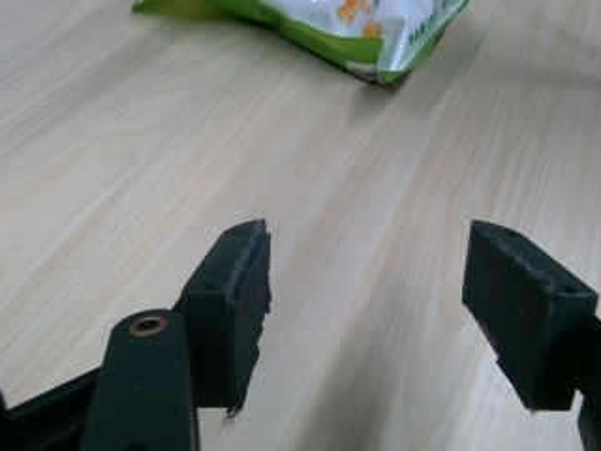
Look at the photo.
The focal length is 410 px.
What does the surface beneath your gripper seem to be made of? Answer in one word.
Wood
Which of the bag located at (367, 29) or the surface at (290, 356) is the shorter distance from the camera?
The surface at (290, 356).
How far does the surface at (464, 119) lie from the point of view of this shot in centimetres?
21.5 centimetres.
Which is nearer to us in this shot, the surface at (104, 38) or the surface at (417, 123)?
The surface at (417, 123).
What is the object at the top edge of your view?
It is a green and white plastic package that looks like a snack bag.
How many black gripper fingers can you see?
Two gripper fingers.
